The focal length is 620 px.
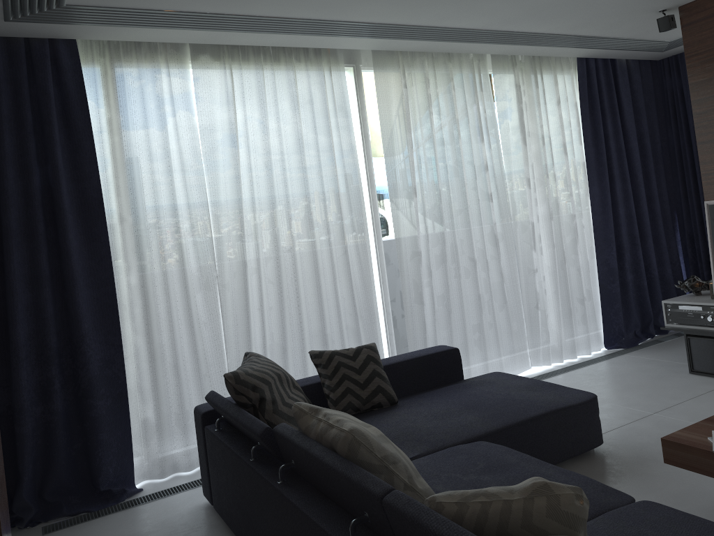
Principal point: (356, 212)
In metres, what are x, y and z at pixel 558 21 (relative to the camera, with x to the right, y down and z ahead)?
(1.38, -1.31, 4.23)

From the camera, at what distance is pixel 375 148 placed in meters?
4.64

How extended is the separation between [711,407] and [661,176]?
2.75 metres

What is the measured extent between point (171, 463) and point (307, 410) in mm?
1818

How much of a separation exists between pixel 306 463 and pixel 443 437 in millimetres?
936

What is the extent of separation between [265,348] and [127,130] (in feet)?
5.16

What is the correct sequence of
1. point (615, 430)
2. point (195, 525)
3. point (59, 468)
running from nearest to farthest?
point (195, 525) → point (59, 468) → point (615, 430)

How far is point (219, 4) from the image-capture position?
3.20 metres

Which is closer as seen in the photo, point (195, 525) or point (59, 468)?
point (195, 525)

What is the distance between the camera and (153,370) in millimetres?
3573

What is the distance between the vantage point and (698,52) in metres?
4.14

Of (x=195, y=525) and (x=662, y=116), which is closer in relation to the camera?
(x=195, y=525)

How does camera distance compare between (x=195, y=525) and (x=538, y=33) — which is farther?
(x=538, y=33)

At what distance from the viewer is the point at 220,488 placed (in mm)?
2867

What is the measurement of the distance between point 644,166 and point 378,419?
3.96 metres

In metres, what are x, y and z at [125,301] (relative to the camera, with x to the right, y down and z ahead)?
(-1.34, 0.51, 3.57)

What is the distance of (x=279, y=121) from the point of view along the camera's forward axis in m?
4.09

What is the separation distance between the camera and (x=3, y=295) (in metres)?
3.25

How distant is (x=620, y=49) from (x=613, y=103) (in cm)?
53

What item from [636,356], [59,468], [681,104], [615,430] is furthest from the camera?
[681,104]

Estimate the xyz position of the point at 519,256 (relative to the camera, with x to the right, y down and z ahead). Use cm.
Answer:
(130, 35, 493)

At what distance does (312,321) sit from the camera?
412 centimetres

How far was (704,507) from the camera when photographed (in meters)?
2.54
